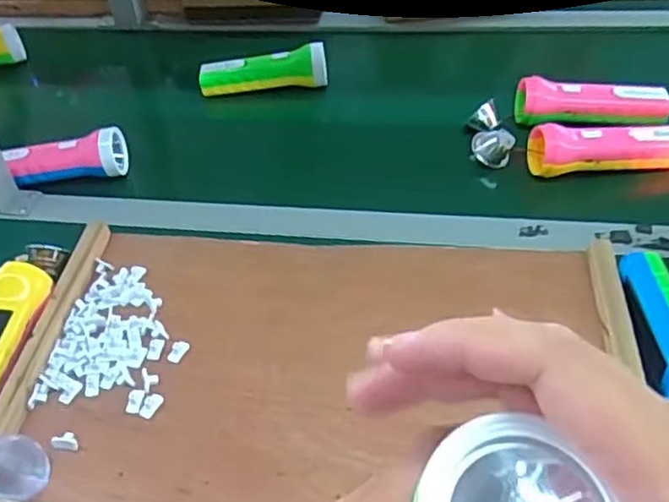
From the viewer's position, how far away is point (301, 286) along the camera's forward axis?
1.939 ft

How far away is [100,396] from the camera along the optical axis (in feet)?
1.710

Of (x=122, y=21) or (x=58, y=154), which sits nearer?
(x=58, y=154)

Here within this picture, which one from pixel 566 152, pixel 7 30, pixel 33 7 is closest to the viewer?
pixel 566 152

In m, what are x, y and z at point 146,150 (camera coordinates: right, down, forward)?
(-0.323, -0.174, 1.140)

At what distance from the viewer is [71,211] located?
2.400ft

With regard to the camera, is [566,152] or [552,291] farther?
[566,152]

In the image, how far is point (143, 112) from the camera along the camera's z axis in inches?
43.36

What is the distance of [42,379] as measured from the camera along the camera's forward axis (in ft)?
1.721

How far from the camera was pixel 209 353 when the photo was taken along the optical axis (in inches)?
21.33

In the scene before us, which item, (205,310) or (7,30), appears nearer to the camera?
(205,310)

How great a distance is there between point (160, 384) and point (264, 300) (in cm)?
11.3

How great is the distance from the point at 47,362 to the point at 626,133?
587 mm

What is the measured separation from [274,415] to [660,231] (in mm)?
389

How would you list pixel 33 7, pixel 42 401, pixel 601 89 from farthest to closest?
pixel 33 7, pixel 601 89, pixel 42 401

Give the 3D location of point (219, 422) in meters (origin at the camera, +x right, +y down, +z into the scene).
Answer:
(-0.087, 0.129, 0.502)

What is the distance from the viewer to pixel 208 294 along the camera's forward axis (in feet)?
1.915

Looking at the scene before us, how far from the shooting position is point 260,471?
1.564 ft

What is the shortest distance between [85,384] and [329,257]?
23.8 cm

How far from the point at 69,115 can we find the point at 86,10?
0.190 m

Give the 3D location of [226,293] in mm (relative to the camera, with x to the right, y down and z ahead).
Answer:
(-94, 37, 583)

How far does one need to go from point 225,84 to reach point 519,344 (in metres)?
0.736

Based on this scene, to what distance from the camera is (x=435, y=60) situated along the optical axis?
1.069m
